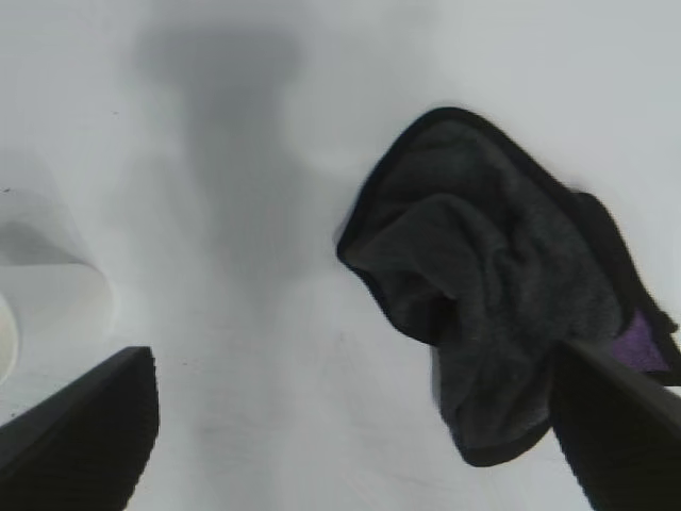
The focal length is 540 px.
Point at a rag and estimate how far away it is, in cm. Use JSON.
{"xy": [500, 277], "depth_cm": 27.6}
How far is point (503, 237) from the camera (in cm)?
27.6
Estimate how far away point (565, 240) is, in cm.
26.6
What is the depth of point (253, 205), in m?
0.320
